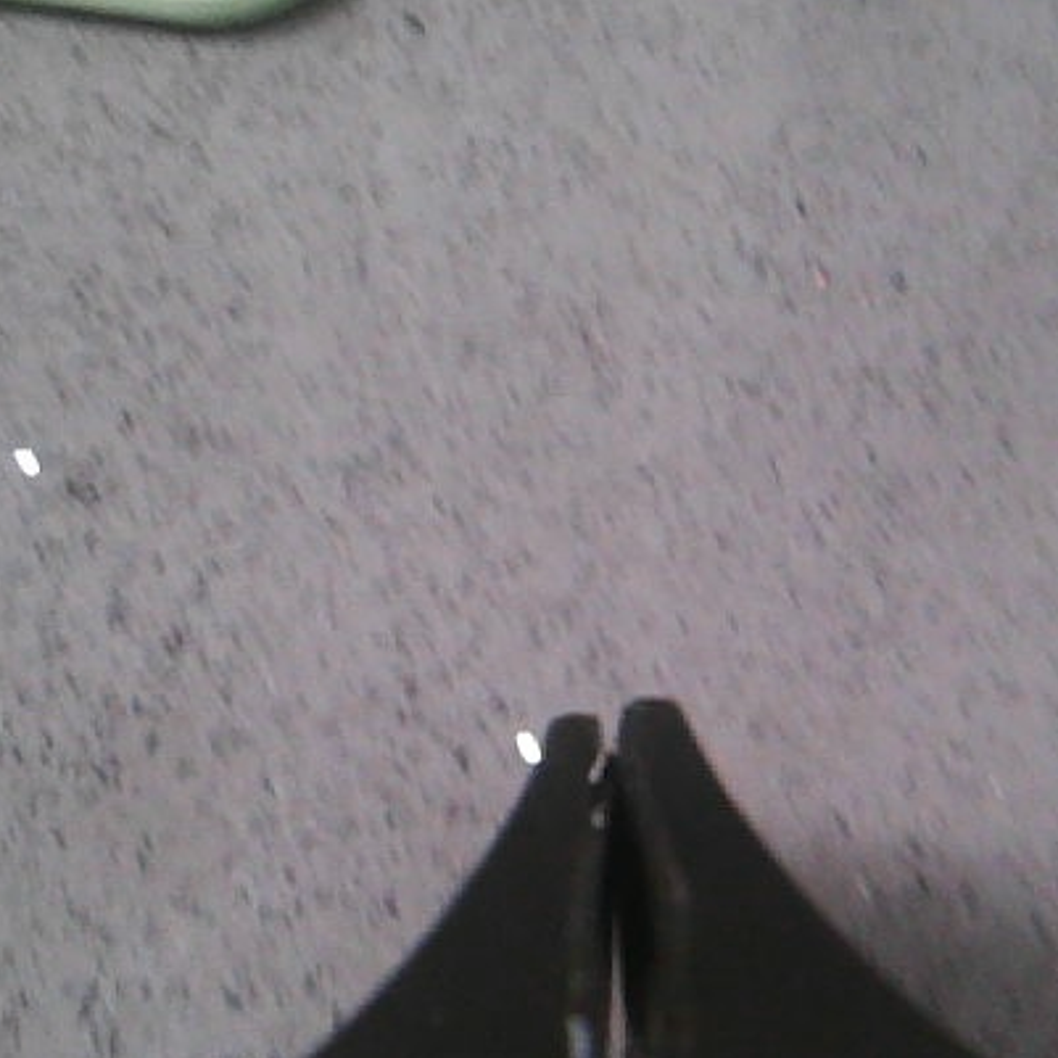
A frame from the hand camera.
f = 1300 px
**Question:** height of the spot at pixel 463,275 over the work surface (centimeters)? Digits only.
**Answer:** 0.0

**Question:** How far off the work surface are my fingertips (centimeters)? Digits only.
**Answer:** 9.8

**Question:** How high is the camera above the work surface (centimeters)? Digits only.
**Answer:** 21.4

